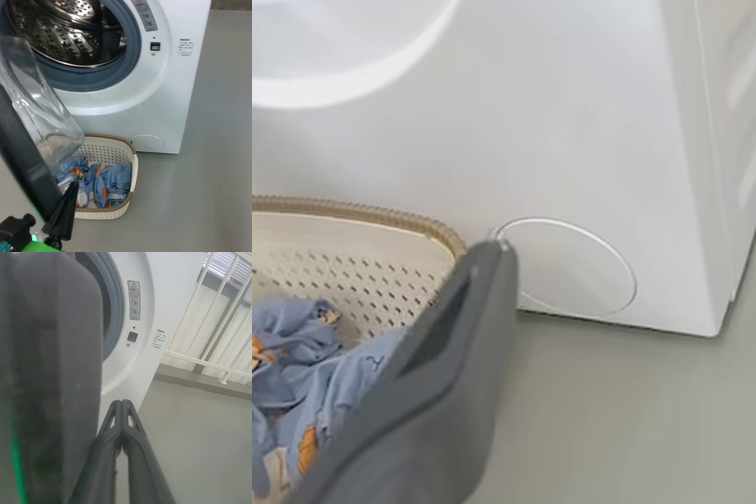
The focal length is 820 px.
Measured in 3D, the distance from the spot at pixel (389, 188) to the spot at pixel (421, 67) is 0.125 metres.
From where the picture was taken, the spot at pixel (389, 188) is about 0.593 metres away.
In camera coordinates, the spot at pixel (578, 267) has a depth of 0.569 metres.
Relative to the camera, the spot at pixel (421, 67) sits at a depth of 0.489 metres.
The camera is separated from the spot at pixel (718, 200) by 0.517 metres.
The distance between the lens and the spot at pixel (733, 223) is 0.569 metres.
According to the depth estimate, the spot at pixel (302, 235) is 0.645 metres from the camera.
